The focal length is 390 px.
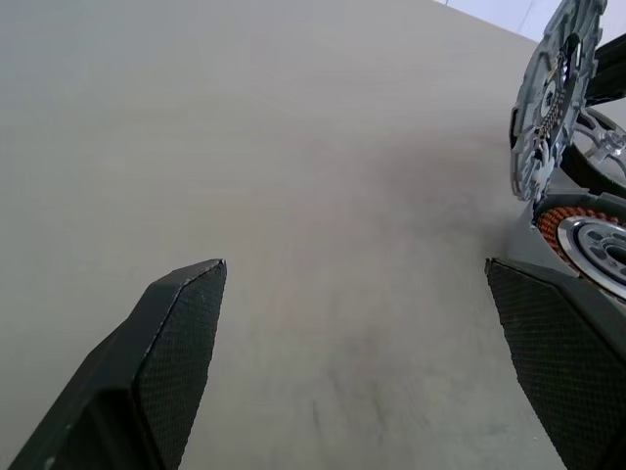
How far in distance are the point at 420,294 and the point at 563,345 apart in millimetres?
85

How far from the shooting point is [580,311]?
66 millimetres

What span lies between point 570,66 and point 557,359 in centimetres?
13.2

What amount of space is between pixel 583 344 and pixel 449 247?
11.7 centimetres

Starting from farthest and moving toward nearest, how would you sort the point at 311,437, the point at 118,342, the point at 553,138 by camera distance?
the point at 553,138 → the point at 311,437 → the point at 118,342

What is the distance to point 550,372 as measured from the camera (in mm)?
73

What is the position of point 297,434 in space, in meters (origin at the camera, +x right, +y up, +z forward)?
(-0.004, -0.055, 0.106)

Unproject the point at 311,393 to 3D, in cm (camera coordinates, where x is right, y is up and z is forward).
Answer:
(0.0, -4.7, 11.6)

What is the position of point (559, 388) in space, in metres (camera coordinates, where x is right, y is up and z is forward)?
(0.046, -0.028, 0.070)

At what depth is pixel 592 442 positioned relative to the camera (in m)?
0.063

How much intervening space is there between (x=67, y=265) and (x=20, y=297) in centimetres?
1.7

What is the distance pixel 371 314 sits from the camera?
143 mm

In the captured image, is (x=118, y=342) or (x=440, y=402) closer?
(x=118, y=342)

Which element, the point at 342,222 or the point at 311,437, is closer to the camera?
the point at 311,437

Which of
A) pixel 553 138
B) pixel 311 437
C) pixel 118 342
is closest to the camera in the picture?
pixel 118 342

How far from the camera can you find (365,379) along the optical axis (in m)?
0.123

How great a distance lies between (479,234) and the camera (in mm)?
190

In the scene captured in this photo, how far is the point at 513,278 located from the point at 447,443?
57mm

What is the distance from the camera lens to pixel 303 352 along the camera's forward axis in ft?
0.416

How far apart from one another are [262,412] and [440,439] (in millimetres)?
53

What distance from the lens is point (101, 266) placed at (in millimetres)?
135

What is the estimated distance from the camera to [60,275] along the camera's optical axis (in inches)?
5.07

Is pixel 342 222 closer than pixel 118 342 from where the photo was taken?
No
